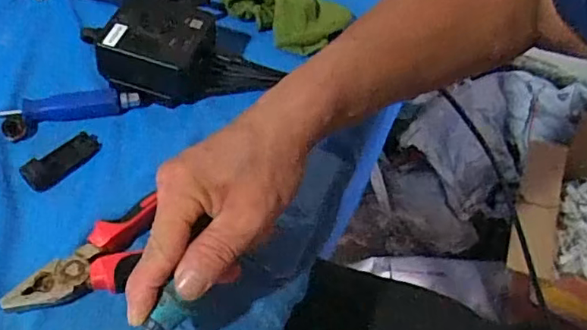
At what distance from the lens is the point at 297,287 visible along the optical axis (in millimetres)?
385

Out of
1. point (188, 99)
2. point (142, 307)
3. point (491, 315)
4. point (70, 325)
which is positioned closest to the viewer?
point (142, 307)

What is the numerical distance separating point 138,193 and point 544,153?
2.651 ft

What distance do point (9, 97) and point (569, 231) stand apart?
926mm

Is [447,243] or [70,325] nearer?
[70,325]

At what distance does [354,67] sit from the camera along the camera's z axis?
342mm

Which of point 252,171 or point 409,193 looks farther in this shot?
point 409,193

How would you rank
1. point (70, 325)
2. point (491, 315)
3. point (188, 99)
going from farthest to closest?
1. point (491, 315)
2. point (188, 99)
3. point (70, 325)

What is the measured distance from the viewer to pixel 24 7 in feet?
1.662

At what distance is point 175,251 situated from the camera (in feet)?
1.001

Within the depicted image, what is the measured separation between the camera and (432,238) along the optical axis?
110.1 cm

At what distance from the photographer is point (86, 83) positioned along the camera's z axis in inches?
17.49

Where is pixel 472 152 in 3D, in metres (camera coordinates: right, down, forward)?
(0.322, -0.022, 1.079)

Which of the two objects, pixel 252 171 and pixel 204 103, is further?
pixel 204 103

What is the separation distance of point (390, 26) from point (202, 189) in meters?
0.156

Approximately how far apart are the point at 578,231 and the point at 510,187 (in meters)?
0.131

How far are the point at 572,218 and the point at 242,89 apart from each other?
0.787 metres

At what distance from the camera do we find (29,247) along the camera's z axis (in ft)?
1.219

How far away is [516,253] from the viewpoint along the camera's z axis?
91.6 cm

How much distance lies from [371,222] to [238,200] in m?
0.823

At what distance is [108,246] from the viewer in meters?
0.364

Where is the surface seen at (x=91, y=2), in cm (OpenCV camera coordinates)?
(-18.7, -15.0, 51.3)

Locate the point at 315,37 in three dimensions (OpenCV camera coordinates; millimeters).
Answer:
(19, -114, 515)
